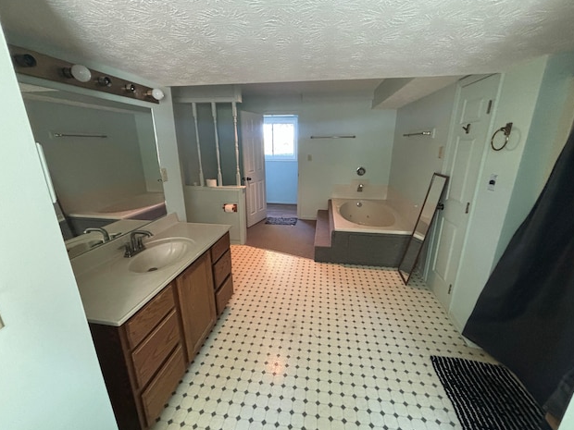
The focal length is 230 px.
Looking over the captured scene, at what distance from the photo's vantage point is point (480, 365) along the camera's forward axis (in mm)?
1579

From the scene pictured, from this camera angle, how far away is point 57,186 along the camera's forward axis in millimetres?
1223

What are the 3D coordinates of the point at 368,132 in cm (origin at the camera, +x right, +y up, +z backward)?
(142, 142, -398)

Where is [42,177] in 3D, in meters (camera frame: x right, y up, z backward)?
(-0.62, 0.10, -0.60)

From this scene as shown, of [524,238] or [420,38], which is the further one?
[524,238]

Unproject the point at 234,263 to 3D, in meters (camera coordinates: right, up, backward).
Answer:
(-0.66, -0.61, -2.98)

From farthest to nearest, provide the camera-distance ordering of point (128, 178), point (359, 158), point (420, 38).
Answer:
1. point (359, 158)
2. point (128, 178)
3. point (420, 38)

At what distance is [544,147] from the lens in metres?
1.32

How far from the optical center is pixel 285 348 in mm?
1752

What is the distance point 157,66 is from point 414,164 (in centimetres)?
288

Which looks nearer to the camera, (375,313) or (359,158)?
(375,313)

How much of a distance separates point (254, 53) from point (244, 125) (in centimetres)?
255

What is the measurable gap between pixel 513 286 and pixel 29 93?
9.12ft

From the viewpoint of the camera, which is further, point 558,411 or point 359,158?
point 359,158

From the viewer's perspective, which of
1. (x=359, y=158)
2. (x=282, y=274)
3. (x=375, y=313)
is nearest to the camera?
(x=375, y=313)

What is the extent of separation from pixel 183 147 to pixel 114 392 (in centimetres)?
301

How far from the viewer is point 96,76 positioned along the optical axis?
53.8 inches

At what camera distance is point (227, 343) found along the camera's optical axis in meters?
1.80

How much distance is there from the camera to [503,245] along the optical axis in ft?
4.92

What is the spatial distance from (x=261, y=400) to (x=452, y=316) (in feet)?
5.55

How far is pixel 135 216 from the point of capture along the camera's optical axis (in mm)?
1728

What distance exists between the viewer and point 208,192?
132 inches

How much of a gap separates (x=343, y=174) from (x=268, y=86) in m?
1.93
